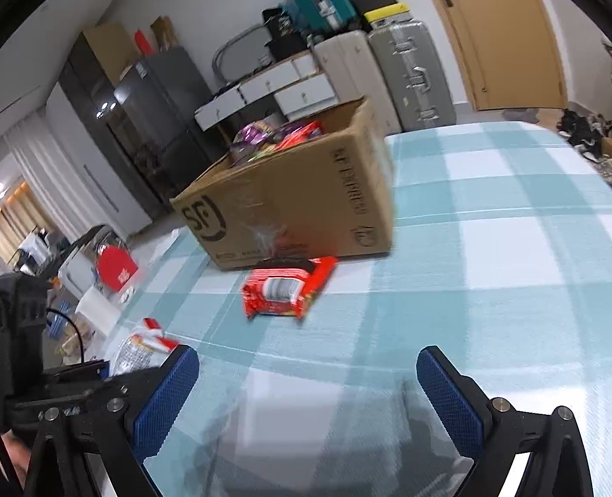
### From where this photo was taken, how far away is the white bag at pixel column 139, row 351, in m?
Roughly 0.154 m.

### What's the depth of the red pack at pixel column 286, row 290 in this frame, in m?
Roughly 0.195 m.

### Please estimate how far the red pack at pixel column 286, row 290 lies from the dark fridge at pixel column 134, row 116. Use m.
Around 2.539 m.

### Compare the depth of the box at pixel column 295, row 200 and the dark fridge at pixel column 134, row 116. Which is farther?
My answer is the dark fridge.

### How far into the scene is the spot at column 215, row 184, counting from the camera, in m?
Maybe 0.214 m.

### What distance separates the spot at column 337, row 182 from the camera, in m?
That's 0.178 m.

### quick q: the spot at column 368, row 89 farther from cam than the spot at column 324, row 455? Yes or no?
yes

